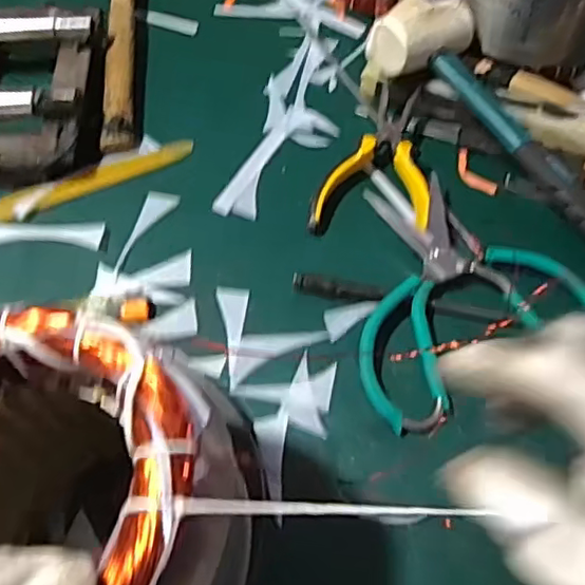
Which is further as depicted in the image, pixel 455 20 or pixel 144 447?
pixel 455 20

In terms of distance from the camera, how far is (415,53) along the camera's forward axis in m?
0.491

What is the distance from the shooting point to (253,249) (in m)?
0.479

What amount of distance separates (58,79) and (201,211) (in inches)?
6.91

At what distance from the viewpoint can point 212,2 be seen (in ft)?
2.065

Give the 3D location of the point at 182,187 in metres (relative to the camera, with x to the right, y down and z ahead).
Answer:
(-0.089, -0.085, 0.507)

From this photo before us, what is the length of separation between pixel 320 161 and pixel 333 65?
0.380 feet

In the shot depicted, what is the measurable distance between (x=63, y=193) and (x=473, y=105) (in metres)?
0.331

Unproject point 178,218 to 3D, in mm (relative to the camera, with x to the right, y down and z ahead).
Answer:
(-88, -58, 492)

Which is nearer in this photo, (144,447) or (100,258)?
(144,447)

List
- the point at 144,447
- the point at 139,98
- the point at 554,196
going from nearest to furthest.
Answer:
the point at 144,447, the point at 554,196, the point at 139,98

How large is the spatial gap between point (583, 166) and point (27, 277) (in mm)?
425

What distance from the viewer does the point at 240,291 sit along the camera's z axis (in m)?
0.459

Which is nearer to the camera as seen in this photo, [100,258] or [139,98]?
[100,258]

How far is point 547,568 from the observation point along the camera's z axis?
0.190 metres

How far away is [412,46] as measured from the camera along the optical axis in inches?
19.07

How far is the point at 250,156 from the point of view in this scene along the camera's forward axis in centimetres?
52.1

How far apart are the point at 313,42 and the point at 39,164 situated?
11.02 inches

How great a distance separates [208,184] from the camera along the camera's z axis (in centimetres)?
50.7

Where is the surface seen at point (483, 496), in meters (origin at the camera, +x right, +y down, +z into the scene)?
(0.057, 0.060, 0.199)

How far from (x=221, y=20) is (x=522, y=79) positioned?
297mm

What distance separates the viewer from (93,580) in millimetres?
204

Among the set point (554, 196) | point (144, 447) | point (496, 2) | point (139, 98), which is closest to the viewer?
point (144, 447)
